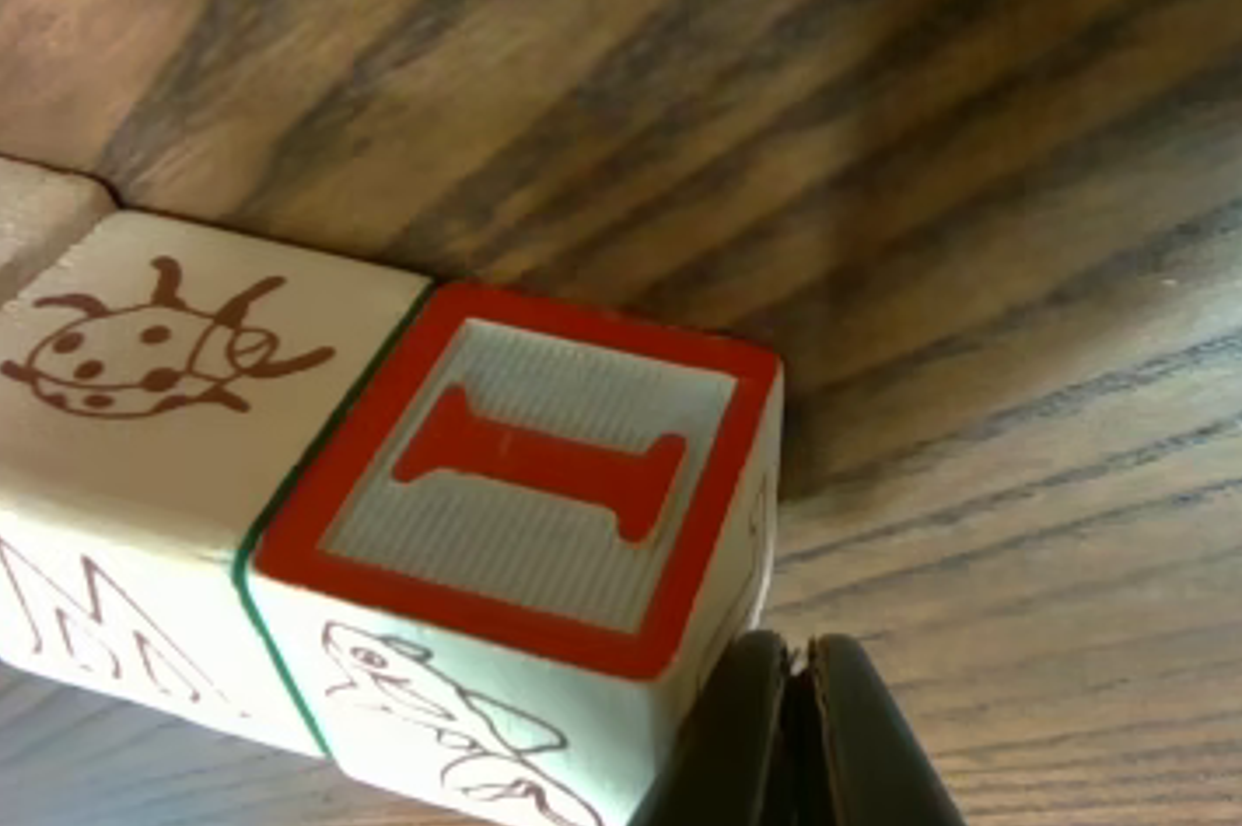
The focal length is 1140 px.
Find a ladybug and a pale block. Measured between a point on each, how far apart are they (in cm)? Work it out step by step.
Ladybug: at (127, 365), depth ~ 8.4 cm
Pale block: at (509, 561), depth ~ 7.5 cm
Difference in the image plane ~ 3.3 cm
Depth difference = 8.4 - 7.5 = 0.9 cm
Distance = sqrt(difference in the image plane**2 + depth difference**2) = sqrt(3.3**2 + 0.9**2) = 3.4 cm
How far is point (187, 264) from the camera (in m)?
0.092
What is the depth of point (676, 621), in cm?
7.3
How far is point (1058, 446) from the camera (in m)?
0.091
